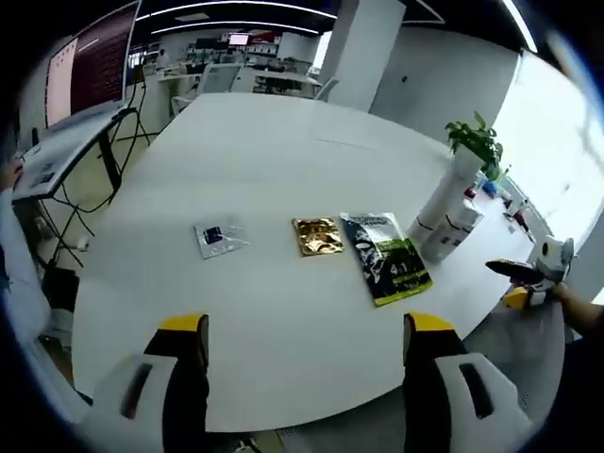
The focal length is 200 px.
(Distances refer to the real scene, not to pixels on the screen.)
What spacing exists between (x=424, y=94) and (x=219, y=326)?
3466 mm

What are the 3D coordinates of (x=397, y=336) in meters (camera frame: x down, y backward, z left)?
(0.135, -0.200, -0.113)

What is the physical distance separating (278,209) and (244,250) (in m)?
0.092

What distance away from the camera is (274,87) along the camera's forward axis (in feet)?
9.595

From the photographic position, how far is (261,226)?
10.78 inches

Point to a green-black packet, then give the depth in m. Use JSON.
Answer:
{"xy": [385, 255], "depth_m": 0.280}

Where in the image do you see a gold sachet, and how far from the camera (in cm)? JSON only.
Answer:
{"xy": [317, 235], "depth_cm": 28.4}

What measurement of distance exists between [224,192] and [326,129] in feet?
1.518

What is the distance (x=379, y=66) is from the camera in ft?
6.932

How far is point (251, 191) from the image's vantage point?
320 mm

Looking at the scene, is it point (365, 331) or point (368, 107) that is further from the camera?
point (368, 107)

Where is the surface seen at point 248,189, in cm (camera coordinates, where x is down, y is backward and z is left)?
(-6.2, -32.1, 9.5)

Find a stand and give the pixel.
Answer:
[110, 162]

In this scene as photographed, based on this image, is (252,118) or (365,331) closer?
(365,331)

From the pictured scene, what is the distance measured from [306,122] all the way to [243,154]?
0.342 m

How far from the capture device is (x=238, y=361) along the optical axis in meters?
0.152

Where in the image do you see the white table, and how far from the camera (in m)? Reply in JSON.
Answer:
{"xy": [283, 170], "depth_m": 0.383}

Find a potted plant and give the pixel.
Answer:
(477, 142)

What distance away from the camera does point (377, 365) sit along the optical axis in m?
0.172

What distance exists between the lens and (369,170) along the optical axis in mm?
474

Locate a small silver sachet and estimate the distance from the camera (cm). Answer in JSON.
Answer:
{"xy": [222, 237], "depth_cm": 24.6}

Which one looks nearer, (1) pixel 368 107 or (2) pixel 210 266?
(2) pixel 210 266

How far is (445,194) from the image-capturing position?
258 mm
